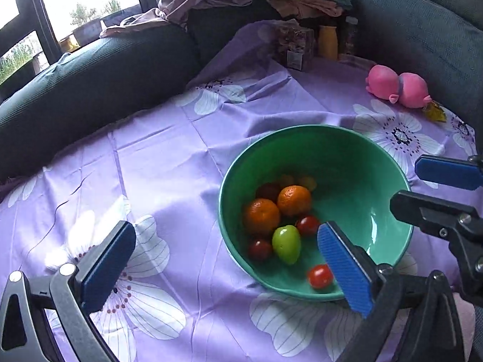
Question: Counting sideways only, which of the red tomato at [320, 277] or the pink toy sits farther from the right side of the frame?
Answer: the red tomato

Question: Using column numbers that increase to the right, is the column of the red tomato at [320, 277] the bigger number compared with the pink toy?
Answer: no

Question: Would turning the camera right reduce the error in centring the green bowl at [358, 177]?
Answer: yes

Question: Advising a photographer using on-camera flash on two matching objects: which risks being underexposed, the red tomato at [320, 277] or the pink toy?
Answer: the pink toy

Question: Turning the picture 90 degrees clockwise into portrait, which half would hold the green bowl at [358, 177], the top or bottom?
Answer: bottom

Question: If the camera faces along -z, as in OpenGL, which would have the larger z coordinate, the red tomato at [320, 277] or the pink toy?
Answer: the red tomato

